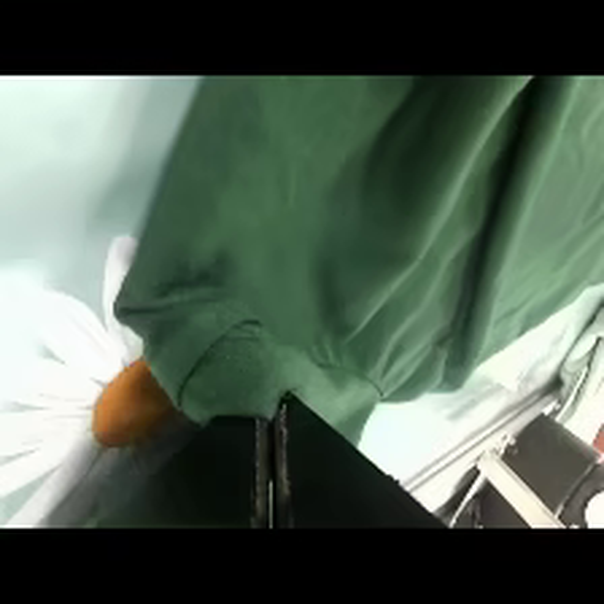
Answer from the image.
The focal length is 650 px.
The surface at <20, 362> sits 16 centimetres from the camera.
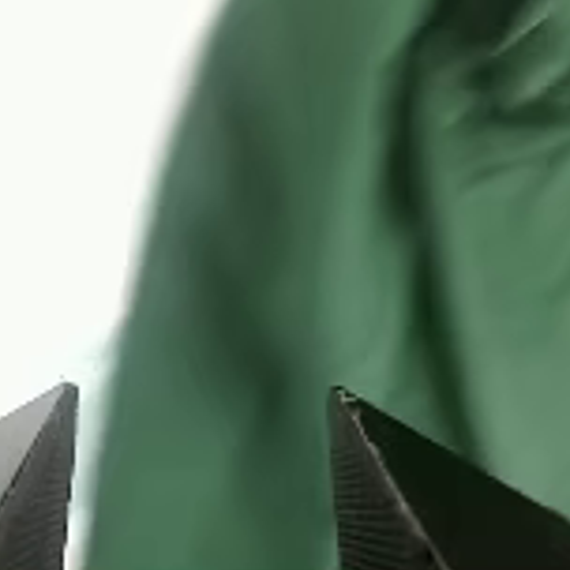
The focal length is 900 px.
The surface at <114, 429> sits 32 centimetres from the camera.
